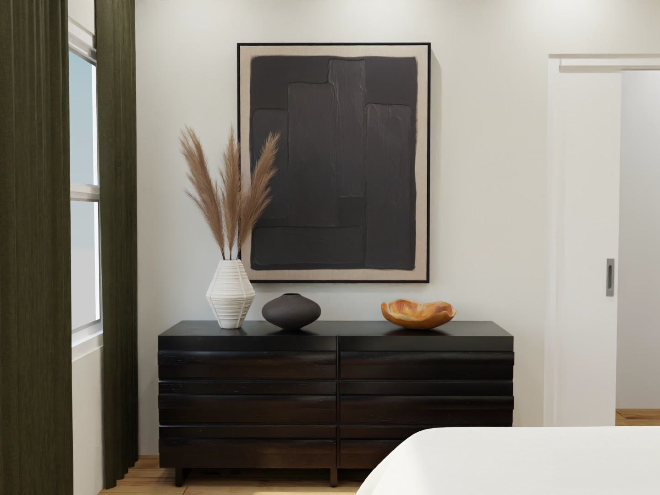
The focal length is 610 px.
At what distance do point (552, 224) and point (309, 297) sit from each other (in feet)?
4.52

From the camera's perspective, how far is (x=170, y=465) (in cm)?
289

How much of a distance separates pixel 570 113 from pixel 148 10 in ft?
7.67

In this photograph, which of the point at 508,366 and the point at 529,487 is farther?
the point at 508,366

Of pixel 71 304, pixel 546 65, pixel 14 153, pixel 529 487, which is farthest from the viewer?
pixel 546 65

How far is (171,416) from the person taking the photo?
2888 mm

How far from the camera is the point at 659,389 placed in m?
3.98

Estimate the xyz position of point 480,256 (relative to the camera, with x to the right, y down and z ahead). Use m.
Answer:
(0.82, 0.05, 3.29)

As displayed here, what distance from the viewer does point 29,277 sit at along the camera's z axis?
205 centimetres

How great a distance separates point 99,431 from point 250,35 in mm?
2142

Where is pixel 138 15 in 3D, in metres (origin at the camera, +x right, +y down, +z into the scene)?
(-1.02, -1.24, 3.26)

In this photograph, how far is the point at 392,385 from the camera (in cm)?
289

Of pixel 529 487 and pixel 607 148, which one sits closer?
pixel 529 487

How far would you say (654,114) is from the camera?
12.9 feet

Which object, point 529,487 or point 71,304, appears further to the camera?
point 71,304

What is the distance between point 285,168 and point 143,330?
117cm

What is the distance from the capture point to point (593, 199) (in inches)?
129

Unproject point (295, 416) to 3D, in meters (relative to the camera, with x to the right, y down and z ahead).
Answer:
(-0.16, 0.80, 2.89)

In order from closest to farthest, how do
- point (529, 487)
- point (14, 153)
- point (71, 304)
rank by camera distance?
point (529, 487) < point (14, 153) < point (71, 304)

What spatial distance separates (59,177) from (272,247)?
4.01 feet

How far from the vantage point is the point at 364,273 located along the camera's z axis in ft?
10.7

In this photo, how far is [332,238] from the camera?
324 centimetres

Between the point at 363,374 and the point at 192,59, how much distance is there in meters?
1.89
